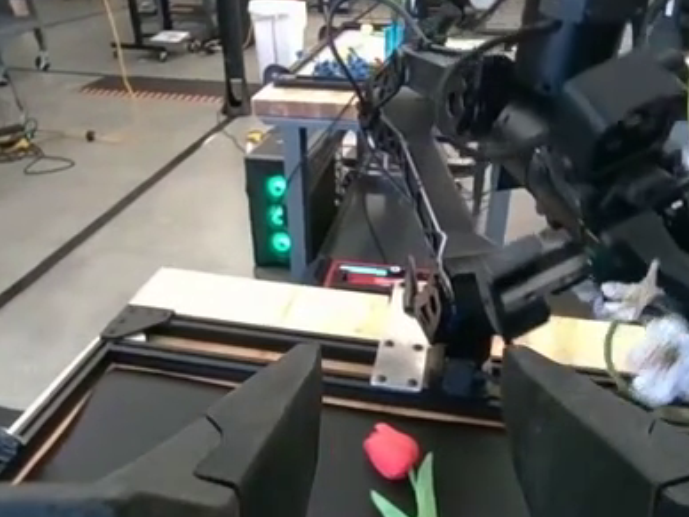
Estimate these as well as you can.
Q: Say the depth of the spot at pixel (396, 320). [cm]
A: The depth is 64.0 cm.
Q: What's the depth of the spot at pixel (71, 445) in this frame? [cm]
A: That's 51.9 cm.
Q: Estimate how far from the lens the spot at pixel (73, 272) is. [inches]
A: I'd say 96.4 in.
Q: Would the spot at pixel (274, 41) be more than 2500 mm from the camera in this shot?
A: yes
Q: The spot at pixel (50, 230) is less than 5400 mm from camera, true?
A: yes
